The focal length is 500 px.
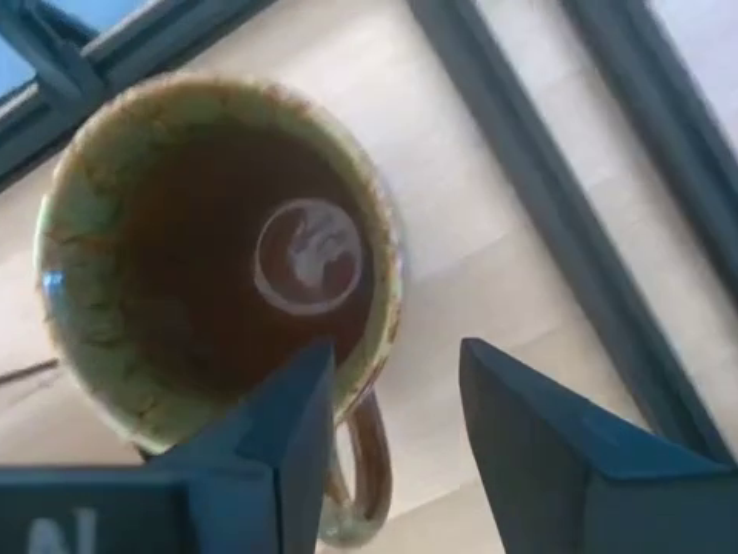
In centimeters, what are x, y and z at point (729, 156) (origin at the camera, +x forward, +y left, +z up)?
(18.4, -13.2, 4.4)

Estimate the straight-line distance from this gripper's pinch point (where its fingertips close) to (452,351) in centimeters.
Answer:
12.1

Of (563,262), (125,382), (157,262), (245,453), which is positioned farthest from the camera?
(563,262)

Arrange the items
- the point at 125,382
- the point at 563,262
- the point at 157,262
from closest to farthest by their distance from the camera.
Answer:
the point at 125,382, the point at 157,262, the point at 563,262

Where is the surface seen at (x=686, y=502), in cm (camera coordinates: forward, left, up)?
(4.2, -2.7, -1.9)

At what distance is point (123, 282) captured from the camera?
0.149 meters

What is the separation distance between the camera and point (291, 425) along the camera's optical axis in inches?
2.56

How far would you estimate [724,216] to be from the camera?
0.187 m

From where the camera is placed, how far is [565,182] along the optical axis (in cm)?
19.4

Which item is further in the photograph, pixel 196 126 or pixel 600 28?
pixel 600 28

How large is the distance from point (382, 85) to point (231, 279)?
0.354 ft

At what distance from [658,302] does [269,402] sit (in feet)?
0.592

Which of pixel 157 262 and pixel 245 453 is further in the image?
pixel 157 262

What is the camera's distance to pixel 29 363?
263 mm

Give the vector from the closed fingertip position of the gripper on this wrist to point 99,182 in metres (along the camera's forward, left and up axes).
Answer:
(0.026, 0.083, 0.044)

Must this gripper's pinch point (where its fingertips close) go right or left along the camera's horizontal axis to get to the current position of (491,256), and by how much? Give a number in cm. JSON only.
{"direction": "right", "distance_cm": 4.5}

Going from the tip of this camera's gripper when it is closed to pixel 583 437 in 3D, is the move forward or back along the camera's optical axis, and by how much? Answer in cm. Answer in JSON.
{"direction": "back", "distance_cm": 4.7}

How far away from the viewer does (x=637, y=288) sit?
0.626 ft

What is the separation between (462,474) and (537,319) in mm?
79

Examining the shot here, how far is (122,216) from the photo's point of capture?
14.5 cm

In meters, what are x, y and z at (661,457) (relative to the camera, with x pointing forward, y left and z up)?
(0.058, -0.034, -0.021)

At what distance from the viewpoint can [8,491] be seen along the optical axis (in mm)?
35

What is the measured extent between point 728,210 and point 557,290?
0.068m

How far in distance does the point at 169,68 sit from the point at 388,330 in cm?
19.1

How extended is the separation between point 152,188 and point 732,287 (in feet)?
0.694

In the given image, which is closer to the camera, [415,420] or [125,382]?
[125,382]

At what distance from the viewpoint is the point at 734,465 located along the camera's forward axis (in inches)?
7.47
